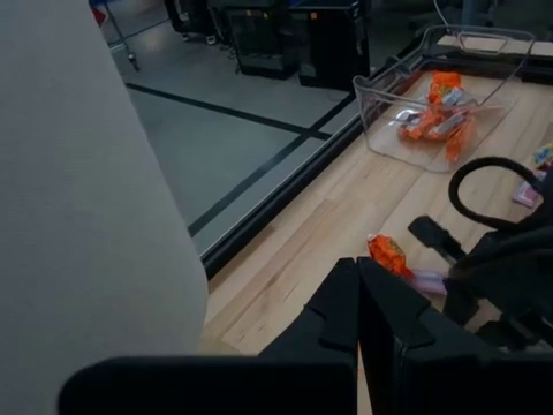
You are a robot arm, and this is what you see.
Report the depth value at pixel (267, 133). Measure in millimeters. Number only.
2321
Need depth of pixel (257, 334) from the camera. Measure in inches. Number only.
14.6
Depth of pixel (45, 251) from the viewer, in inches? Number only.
4.5
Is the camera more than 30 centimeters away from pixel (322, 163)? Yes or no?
Yes.
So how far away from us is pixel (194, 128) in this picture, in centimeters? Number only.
257.4
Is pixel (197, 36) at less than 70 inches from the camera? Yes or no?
No.
